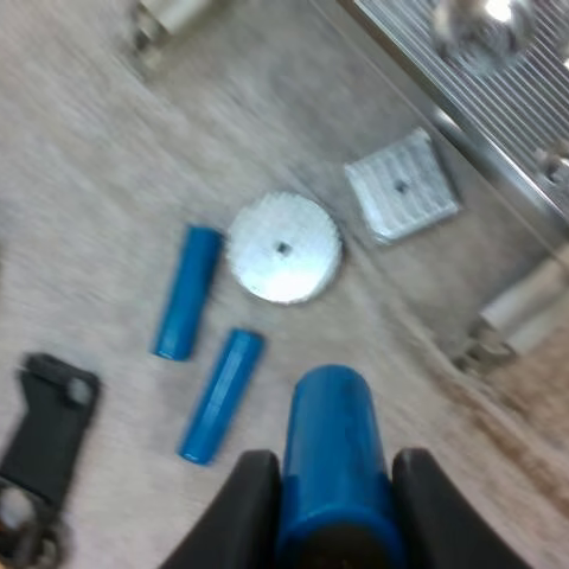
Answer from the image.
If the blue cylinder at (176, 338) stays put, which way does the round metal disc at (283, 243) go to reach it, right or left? left
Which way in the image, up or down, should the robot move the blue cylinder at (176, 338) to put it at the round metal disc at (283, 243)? up
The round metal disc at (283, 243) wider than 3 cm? Yep
